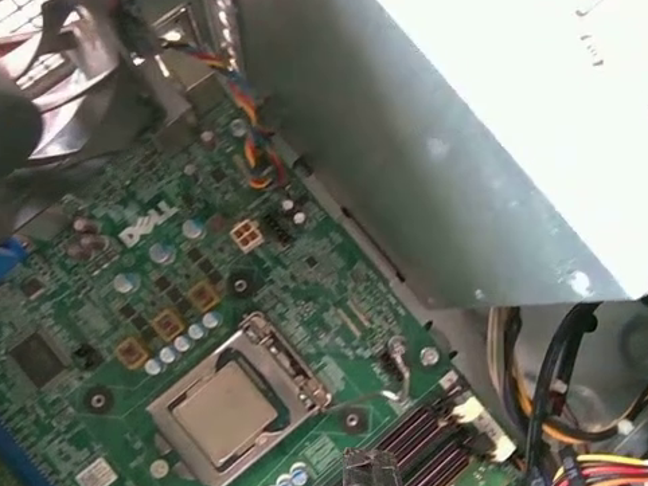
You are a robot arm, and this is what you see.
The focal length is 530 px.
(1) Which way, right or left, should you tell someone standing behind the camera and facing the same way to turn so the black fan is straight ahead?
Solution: Left
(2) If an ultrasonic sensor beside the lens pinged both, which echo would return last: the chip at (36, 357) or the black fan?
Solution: The chip
